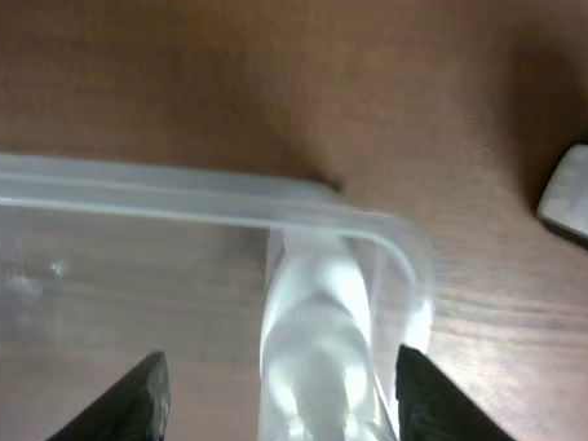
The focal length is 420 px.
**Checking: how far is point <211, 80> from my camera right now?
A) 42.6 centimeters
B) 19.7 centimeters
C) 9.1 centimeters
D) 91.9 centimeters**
B

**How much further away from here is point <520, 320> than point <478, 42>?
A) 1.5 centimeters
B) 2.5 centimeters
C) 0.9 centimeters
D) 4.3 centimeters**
D

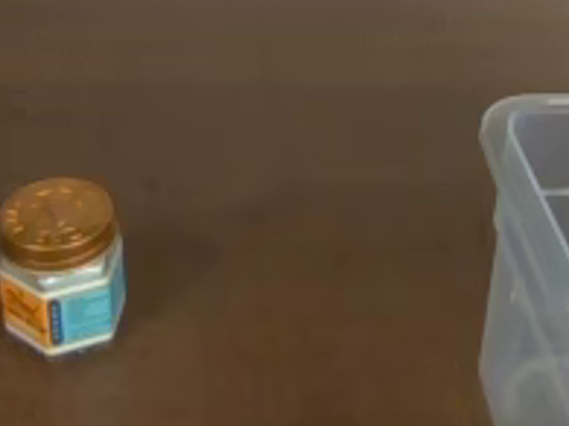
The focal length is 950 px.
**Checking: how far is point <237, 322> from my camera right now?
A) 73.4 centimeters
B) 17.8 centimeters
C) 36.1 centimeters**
C

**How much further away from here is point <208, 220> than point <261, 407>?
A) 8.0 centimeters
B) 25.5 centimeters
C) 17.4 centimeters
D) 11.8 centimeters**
A

